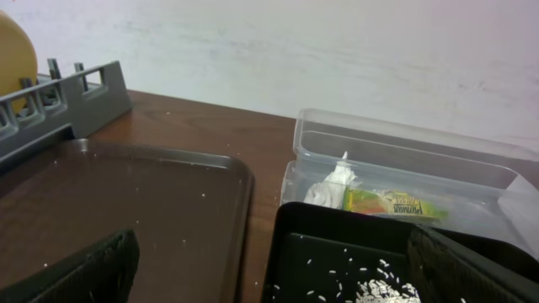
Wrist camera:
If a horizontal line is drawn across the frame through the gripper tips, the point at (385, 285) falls below it.
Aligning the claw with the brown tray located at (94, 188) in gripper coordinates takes 22.0 cm left and 11.7 cm down.
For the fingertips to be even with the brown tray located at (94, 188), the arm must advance 22.0 cm.
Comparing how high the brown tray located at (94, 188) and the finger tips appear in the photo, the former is higher.
